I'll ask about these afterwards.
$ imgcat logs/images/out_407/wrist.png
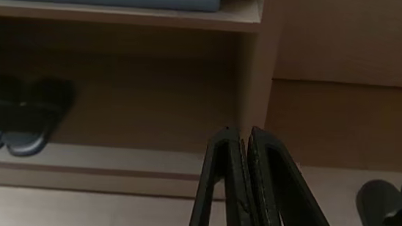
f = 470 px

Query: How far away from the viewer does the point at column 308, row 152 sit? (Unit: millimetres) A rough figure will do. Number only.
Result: 1188
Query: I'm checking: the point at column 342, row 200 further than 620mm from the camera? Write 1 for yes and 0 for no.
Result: 1
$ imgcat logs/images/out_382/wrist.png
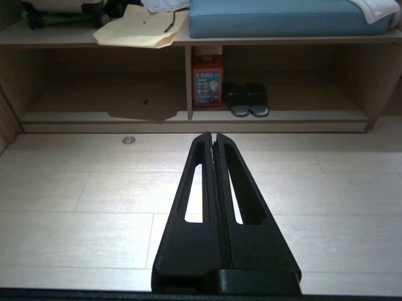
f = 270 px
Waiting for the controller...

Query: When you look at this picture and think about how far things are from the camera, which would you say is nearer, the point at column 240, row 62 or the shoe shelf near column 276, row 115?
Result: shoe shelf near column 276, row 115
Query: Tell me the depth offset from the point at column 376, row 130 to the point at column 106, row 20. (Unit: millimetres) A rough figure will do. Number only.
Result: -176
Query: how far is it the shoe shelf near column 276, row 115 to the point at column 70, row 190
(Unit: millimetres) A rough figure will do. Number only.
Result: 921
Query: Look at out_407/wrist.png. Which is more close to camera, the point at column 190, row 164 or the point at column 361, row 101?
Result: point at column 190, row 164
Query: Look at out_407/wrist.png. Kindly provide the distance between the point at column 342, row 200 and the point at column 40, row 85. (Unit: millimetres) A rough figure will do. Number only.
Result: 782
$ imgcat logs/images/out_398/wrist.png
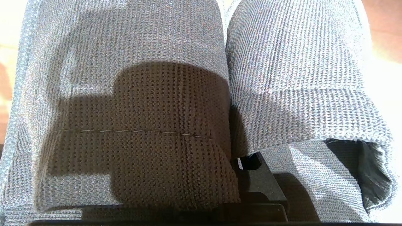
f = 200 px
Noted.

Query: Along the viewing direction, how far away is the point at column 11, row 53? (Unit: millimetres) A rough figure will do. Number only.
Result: 492
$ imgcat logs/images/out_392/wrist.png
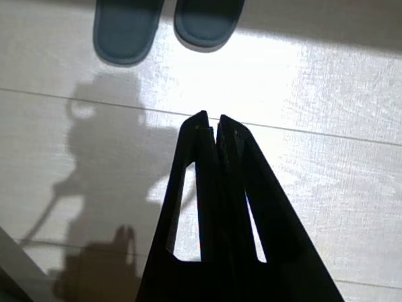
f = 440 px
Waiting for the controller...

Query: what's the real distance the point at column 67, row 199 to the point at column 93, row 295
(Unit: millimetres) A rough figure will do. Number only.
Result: 135
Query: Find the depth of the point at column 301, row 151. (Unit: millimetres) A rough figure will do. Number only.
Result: 587
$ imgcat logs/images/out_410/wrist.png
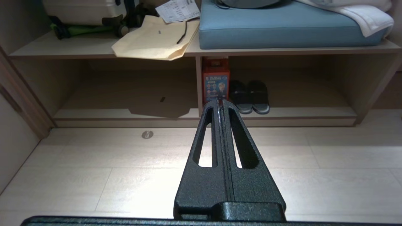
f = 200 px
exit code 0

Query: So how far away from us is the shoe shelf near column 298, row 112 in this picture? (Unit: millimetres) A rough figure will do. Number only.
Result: 1053
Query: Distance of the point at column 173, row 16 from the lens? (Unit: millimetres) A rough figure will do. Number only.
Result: 1089
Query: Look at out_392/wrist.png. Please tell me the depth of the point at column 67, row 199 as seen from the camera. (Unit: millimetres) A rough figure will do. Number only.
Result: 570
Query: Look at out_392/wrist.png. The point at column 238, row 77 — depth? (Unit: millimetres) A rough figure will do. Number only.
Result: 575
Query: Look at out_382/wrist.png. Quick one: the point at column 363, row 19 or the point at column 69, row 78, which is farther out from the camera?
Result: point at column 69, row 78
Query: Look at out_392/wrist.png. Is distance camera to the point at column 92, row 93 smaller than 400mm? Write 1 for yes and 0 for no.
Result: 0
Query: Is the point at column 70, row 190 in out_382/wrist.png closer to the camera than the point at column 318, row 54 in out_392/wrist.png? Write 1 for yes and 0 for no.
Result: 0
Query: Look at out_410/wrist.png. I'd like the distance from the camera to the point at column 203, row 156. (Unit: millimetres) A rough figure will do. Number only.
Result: 921
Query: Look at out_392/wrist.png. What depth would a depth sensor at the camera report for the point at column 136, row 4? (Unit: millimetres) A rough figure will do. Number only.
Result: 545
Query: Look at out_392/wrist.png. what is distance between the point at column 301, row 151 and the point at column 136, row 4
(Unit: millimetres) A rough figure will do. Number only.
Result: 287
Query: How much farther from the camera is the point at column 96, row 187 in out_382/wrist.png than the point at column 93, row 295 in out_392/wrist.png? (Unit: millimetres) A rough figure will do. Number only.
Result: 443
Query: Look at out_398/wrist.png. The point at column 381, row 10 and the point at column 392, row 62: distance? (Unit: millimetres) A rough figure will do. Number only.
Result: 133
